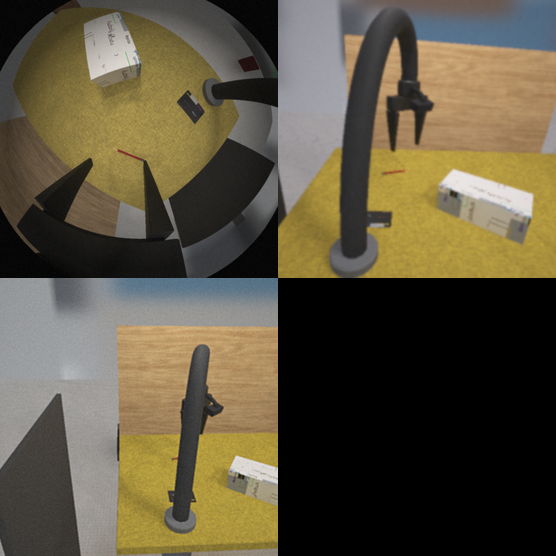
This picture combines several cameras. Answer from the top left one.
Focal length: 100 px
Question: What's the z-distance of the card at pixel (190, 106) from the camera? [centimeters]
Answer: 23.1 centimeters.

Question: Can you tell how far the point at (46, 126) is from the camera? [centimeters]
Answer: 24.0 centimeters.

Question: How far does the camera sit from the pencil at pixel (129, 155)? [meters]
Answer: 0.265 meters.

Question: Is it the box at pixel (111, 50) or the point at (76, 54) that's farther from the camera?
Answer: The point at (76, 54).

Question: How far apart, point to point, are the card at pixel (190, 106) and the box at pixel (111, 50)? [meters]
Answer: 0.241 meters.

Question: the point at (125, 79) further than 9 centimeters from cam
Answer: Yes.

